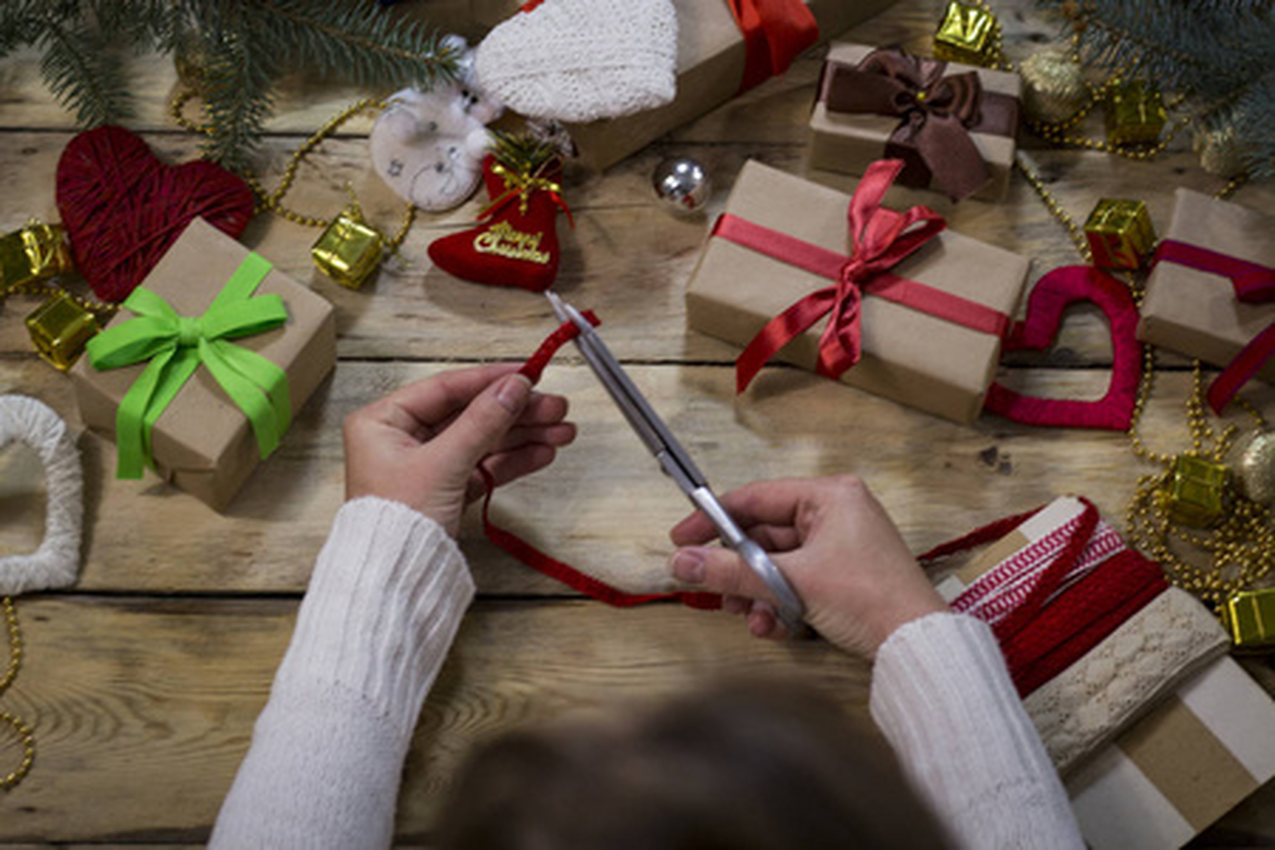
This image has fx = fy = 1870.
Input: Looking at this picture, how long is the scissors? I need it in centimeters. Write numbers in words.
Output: twenty-one centimetres
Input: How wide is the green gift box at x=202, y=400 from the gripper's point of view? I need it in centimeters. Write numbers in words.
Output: thirteen centimetres
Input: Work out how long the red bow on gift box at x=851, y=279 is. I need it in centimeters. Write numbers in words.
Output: thirteen centimetres
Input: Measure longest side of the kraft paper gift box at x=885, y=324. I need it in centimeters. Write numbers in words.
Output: seventeen centimetres
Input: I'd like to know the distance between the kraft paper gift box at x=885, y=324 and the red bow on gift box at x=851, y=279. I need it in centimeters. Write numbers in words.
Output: three centimetres
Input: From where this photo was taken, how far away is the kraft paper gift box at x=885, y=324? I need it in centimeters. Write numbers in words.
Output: one hundred centimetres
